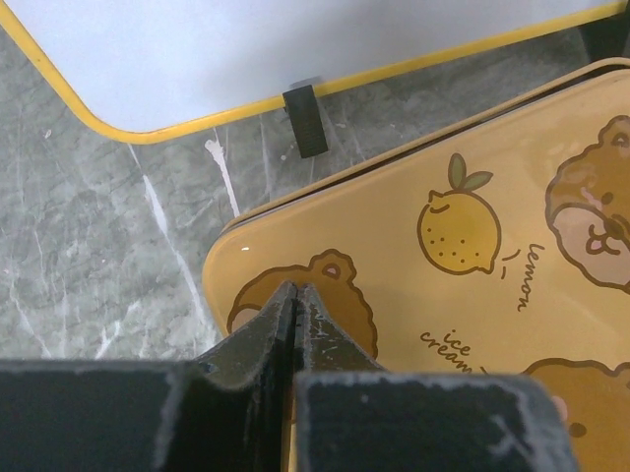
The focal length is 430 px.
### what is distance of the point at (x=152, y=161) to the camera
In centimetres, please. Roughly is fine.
22 centimeters.

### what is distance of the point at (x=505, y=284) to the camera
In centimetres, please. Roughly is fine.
15 centimeters.

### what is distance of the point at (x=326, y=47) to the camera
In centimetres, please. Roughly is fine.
17 centimeters.

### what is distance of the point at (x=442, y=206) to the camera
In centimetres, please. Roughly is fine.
15 centimeters.

